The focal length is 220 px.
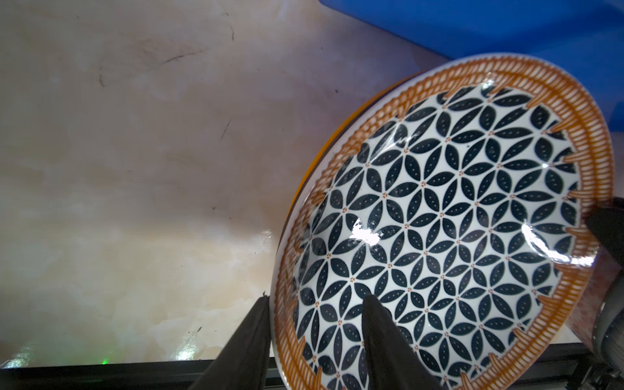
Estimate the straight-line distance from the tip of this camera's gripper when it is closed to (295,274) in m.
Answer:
0.02

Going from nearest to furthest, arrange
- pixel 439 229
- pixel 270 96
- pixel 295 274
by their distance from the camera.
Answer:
1. pixel 295 274
2. pixel 270 96
3. pixel 439 229

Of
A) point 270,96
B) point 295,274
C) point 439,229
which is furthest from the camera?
point 439,229

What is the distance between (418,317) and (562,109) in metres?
0.15

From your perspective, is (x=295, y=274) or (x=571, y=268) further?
(x=571, y=268)

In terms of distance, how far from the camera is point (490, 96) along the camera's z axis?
11.4 centimetres

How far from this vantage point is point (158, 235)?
0.439ft

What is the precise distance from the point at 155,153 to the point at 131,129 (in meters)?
0.02

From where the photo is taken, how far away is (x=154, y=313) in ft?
0.47

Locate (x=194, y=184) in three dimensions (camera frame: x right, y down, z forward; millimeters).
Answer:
(-72, -2, 131)

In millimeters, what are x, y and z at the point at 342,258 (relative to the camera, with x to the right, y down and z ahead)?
(16, 39, 128)

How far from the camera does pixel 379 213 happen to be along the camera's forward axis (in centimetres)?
13.2

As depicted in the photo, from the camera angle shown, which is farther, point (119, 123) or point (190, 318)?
point (190, 318)

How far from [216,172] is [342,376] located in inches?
5.26

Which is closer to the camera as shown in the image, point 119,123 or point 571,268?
point 119,123

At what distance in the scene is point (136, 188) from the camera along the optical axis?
0.410 ft

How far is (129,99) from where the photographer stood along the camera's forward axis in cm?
11.4

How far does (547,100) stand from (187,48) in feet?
0.63

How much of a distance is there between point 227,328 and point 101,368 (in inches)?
3.04

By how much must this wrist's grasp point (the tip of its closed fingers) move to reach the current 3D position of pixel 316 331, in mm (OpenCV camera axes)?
(2, 23, 25)

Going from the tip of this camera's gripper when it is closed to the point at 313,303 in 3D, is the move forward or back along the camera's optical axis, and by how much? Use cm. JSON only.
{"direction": "forward", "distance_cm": 2.6}

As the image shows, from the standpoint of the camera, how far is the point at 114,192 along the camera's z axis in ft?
0.40

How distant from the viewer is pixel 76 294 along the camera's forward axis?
0.13 metres

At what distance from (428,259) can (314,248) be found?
0.292 feet

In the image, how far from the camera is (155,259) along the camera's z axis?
0.14 m

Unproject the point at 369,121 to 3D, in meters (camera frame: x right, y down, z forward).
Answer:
(0.023, -0.026, 0.092)

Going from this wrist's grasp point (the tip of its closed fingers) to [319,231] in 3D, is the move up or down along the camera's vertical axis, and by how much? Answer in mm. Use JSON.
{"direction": "up", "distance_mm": 29}
